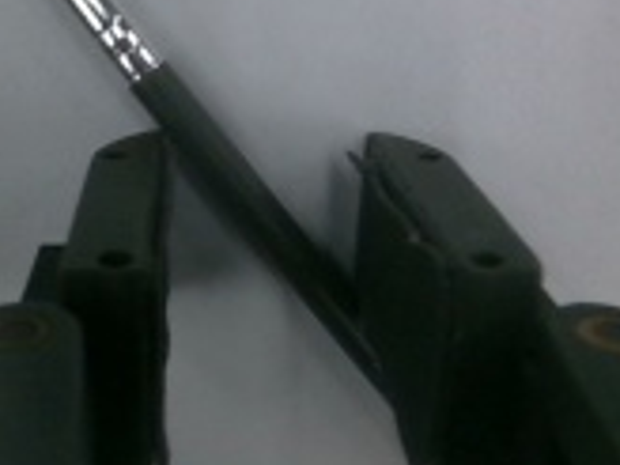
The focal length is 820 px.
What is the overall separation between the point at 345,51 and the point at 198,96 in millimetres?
20

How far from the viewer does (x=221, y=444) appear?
0.395 ft

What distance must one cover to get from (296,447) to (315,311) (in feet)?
0.072

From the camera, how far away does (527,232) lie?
116mm

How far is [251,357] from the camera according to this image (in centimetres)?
11.7

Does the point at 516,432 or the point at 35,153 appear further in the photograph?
the point at 35,153

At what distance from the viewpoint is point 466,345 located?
7.0 cm

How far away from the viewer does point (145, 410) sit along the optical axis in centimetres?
7.3

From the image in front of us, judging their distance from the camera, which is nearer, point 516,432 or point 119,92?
point 516,432

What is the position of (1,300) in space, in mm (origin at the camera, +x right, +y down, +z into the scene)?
(-43, 10, 111)

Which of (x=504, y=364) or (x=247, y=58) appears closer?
(x=504, y=364)

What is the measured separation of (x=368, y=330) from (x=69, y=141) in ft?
0.151

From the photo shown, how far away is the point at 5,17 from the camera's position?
100 millimetres

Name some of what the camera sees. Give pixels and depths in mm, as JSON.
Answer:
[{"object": "brush", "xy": [149, 85], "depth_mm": 103}]

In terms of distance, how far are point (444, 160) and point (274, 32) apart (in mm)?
30

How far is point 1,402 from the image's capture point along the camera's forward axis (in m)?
0.060

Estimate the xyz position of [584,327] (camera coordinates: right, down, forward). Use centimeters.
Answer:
(2.1, 0.7, 6.8)

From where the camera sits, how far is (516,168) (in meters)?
0.113
